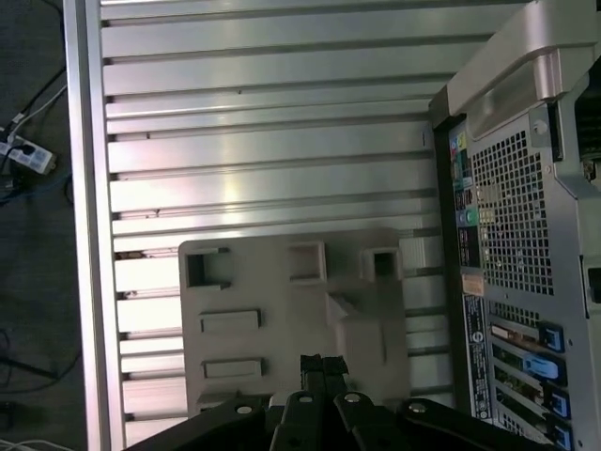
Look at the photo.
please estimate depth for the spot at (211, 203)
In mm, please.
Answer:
372 millimeters.
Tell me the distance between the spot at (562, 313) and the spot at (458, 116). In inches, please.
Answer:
7.2 inches.
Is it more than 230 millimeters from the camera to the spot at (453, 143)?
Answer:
Yes.
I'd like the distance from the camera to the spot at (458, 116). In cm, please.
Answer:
32.4 centimeters.
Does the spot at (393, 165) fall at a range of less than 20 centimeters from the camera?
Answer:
No.
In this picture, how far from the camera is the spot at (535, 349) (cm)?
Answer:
25.4 centimeters.
